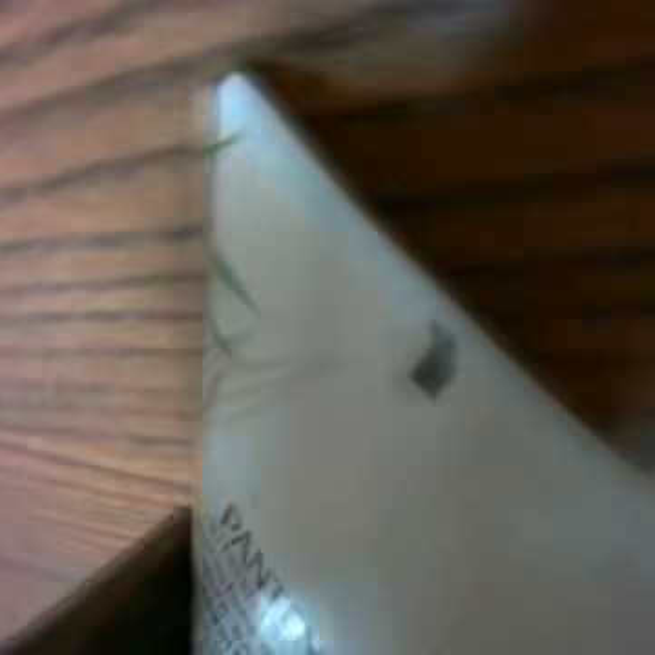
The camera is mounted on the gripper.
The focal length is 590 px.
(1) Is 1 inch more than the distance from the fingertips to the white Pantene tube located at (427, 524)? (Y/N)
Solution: N
